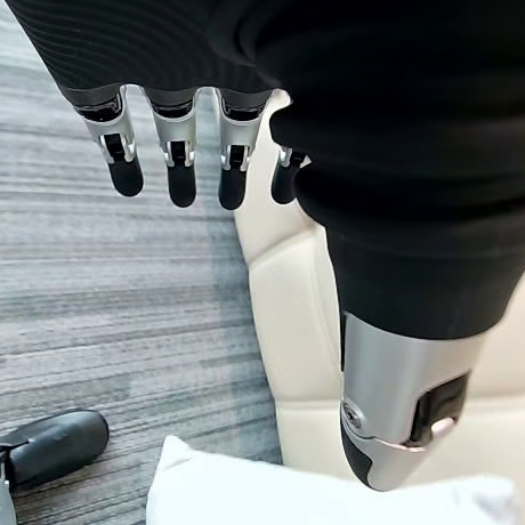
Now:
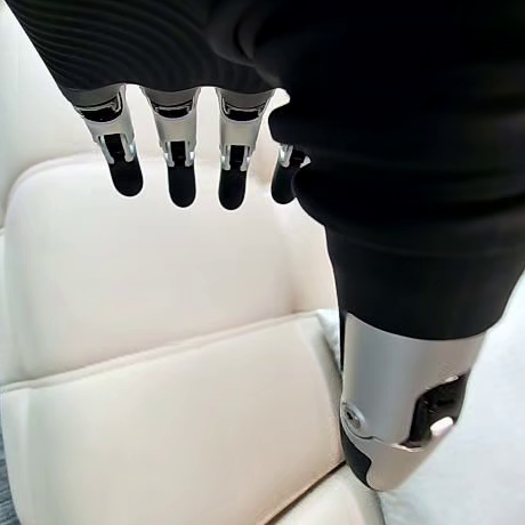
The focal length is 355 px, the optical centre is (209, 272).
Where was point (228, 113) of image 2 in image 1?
on the gripper
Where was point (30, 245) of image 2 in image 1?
hidden
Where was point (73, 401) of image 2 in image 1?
[498, 439]
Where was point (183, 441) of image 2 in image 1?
out of view
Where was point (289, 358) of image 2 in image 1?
out of view
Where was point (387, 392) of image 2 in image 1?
on the gripper
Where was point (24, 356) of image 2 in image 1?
hidden
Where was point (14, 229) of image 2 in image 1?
hidden
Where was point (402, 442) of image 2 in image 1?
on the gripper
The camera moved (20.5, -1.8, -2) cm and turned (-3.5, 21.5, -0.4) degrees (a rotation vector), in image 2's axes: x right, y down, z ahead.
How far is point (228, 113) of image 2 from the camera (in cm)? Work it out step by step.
Match in image 1: it moves with the camera, so can't triangulate
Estimated depth ≈ 13.7 cm
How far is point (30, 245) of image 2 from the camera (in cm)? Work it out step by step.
Match in image 1: hidden, so can't triangulate
Estimated depth ≈ 33.9 cm
